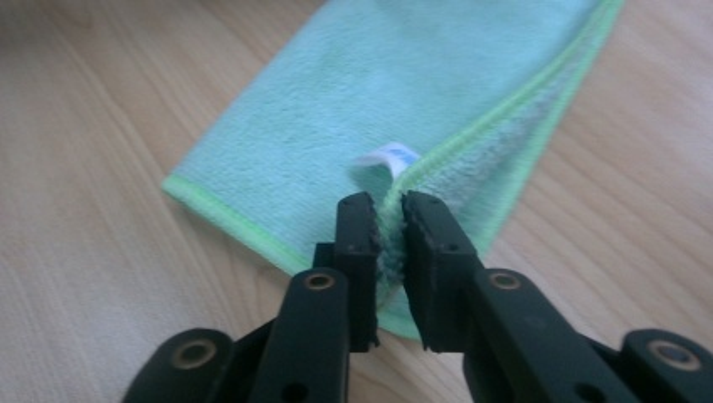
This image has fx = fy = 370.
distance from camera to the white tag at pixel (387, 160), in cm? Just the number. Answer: 13.2
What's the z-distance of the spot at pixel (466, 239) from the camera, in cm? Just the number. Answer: 7.8
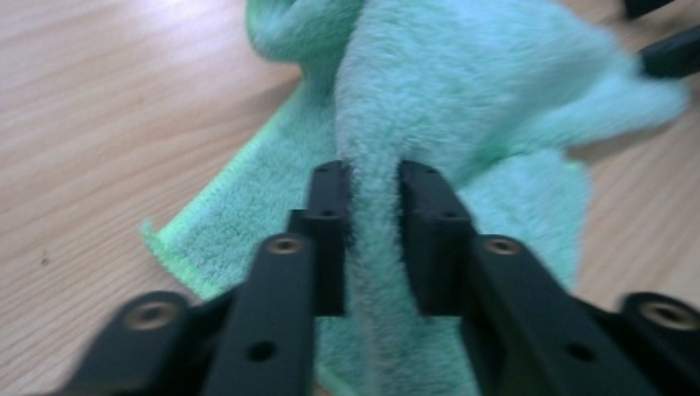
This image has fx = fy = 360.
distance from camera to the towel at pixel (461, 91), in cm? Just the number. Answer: 12.6
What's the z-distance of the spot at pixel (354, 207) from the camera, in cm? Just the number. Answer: 10.2
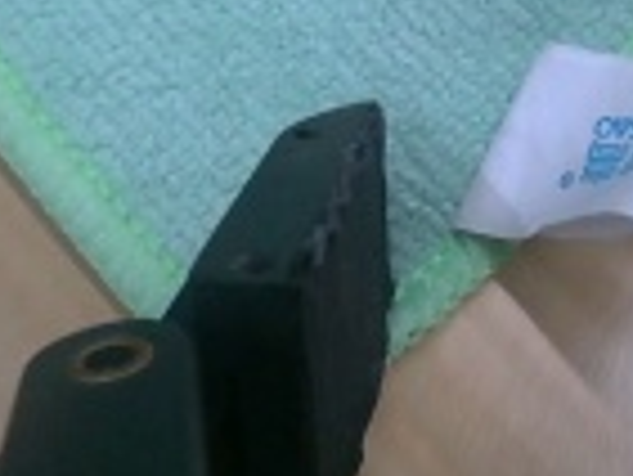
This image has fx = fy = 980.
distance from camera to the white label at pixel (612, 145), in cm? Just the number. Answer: 8.5
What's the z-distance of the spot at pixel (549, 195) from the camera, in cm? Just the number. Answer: 8.8
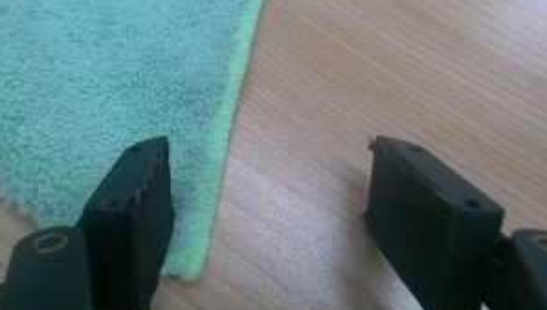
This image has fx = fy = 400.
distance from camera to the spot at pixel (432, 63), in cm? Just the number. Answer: 13.2
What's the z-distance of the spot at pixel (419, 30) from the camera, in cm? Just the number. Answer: 13.7
